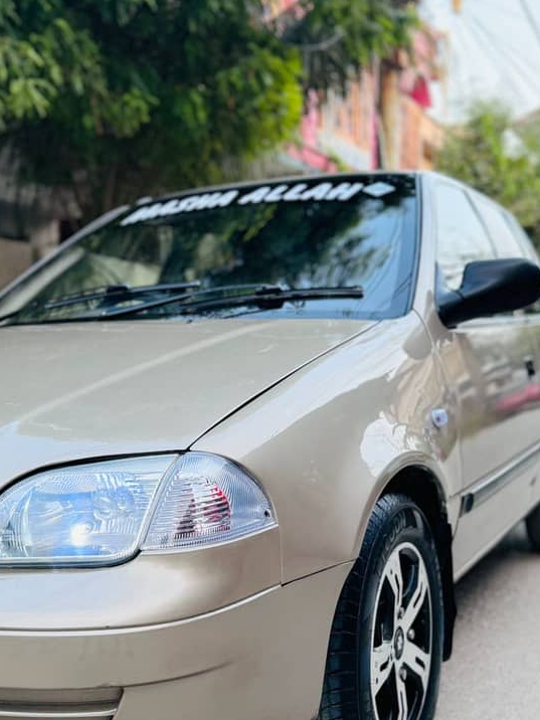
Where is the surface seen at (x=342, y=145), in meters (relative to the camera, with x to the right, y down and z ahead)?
(1.40, -4.16, 21.57)

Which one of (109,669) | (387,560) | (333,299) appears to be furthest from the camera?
(333,299)

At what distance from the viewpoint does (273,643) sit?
2.09 metres

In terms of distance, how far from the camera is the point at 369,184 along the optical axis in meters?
3.77

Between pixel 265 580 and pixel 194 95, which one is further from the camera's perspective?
pixel 194 95

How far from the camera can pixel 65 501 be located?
2038 mm

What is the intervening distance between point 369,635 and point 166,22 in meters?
7.35

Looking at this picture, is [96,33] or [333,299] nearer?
[333,299]

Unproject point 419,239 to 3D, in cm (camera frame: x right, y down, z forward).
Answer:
(45, -36, 336)

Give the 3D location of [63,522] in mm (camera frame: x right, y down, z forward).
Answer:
(-385, 303, 2017)

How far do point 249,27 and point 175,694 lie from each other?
830 centimetres

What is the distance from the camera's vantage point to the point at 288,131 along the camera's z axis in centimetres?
1076

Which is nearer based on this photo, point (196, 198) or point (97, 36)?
point (196, 198)

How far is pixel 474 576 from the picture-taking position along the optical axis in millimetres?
4987

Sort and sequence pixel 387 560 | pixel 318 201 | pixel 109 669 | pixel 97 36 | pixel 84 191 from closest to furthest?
pixel 109 669, pixel 387 560, pixel 318 201, pixel 97 36, pixel 84 191

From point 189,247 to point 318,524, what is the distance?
1807 mm

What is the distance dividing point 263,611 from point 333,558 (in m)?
0.24

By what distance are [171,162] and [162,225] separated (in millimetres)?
6701

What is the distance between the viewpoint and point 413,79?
27.0 m

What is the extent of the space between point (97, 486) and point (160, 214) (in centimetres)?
215

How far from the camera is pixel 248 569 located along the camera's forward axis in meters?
2.04

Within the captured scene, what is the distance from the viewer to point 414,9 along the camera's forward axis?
12074 millimetres

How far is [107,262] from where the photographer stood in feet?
13.1
